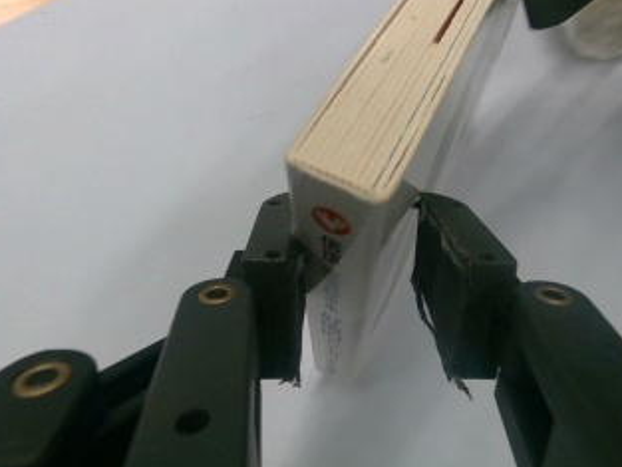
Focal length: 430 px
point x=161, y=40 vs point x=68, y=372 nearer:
point x=68, y=372
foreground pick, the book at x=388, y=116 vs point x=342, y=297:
the book at x=388, y=116
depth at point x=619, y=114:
255 millimetres
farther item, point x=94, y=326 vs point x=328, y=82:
point x=328, y=82
